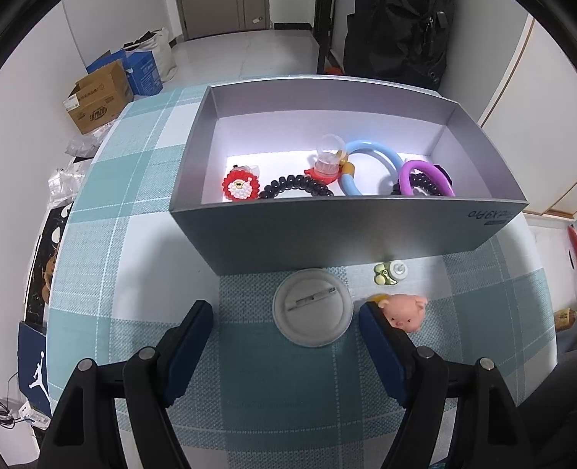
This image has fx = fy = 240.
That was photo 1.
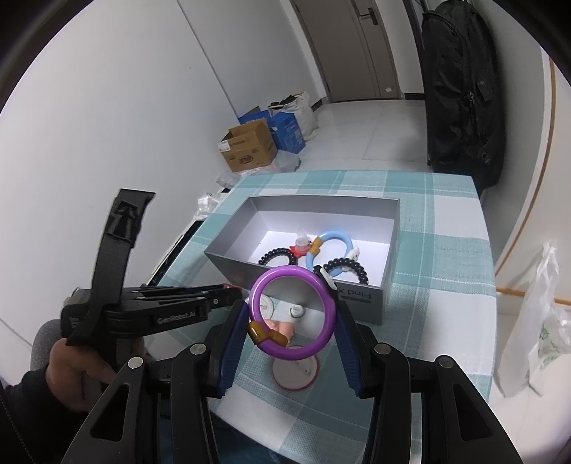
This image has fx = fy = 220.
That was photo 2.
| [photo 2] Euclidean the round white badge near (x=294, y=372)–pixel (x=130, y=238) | 17 cm |
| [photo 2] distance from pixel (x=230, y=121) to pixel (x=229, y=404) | 142 cm |
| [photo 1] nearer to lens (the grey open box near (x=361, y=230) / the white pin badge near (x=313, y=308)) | the grey open box |
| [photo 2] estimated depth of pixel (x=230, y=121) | 125 cm |
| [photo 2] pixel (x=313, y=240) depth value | 27 cm |
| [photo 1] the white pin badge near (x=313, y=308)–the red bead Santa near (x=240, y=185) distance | 8 cm |
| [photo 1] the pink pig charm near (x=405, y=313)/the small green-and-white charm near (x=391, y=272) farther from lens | the small green-and-white charm |
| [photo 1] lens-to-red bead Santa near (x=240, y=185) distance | 14 cm |
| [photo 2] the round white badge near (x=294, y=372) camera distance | 16 cm |
